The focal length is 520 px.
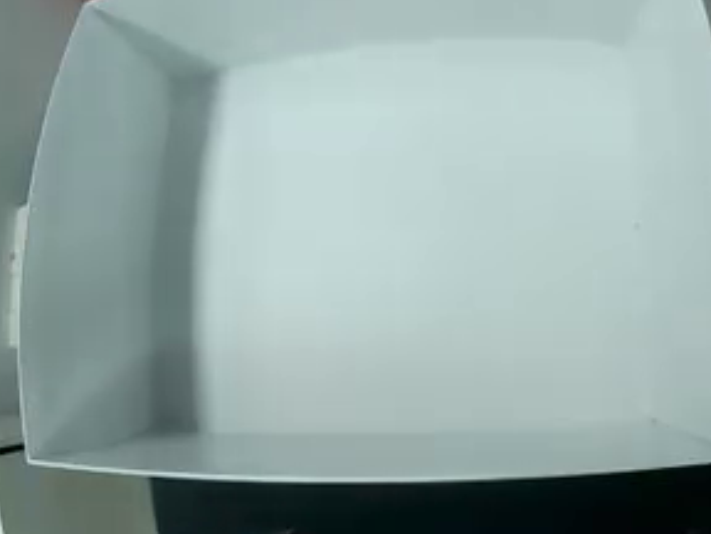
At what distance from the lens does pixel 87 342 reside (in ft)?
1.06

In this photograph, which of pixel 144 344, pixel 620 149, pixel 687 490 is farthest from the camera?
pixel 144 344

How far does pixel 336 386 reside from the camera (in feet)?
1.15

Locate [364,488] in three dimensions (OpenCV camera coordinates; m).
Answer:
(0.002, 0.149, 0.335)

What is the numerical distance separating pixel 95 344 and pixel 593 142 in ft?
1.22

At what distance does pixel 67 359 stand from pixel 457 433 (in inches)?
10.36

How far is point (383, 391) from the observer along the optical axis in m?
0.34

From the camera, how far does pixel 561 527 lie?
297 millimetres

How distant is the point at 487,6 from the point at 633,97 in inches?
4.94

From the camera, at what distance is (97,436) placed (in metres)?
0.32

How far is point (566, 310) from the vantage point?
1.055 feet

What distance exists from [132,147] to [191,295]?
0.13 m

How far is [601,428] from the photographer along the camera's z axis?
29.1cm

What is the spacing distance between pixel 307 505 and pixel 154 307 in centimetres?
19.3

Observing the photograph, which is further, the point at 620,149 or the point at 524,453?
the point at 620,149

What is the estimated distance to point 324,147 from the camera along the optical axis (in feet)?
1.26

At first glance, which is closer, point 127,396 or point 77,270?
point 77,270

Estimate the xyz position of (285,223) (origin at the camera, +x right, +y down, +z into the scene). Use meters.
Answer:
(-0.052, -0.032, 0.380)

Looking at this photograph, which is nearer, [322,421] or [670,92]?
[670,92]

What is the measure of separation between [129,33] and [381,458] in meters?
0.35

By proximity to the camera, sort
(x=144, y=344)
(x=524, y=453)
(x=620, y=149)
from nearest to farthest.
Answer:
(x=524, y=453) < (x=620, y=149) < (x=144, y=344)

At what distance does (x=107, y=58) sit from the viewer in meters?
0.34

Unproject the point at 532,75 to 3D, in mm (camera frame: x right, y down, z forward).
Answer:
(121, -147, 355)
